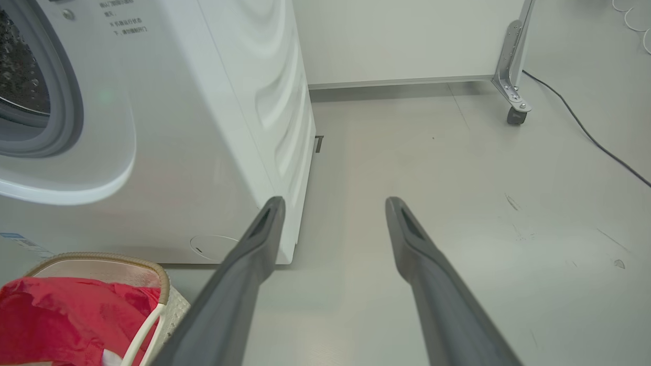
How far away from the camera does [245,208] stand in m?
0.34

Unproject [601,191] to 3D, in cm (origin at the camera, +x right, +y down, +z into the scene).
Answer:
(58.2, 1.9, 51.5)

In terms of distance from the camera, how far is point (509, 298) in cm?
40.3

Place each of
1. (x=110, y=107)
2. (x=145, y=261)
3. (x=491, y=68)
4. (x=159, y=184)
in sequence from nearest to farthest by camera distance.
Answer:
(x=110, y=107) → (x=159, y=184) → (x=145, y=261) → (x=491, y=68)

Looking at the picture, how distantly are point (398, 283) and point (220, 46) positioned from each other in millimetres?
429

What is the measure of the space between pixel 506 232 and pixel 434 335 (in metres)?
0.53

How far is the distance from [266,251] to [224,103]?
0.708 feet

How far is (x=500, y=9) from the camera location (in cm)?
62.9

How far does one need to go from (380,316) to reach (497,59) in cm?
77.1

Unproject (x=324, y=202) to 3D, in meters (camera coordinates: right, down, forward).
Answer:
(-0.001, 0.044, 0.589)

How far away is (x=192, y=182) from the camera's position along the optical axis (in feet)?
1.00

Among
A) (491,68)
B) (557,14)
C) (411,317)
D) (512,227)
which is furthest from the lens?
(557,14)

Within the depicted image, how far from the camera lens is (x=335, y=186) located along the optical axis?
2.038 ft

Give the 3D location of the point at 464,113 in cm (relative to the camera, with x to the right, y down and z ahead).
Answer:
(41.6, -20.8, 76.3)

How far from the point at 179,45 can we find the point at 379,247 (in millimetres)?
436

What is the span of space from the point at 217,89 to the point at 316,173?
0.43 meters

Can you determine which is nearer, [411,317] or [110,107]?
[110,107]

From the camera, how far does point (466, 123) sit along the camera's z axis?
2.393ft

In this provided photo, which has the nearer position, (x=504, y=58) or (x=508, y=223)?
(x=508, y=223)

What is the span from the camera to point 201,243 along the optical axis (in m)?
0.42

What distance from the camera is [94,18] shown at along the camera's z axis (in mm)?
177

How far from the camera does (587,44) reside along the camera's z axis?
0.98 meters

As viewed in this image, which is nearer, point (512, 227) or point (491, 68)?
point (512, 227)
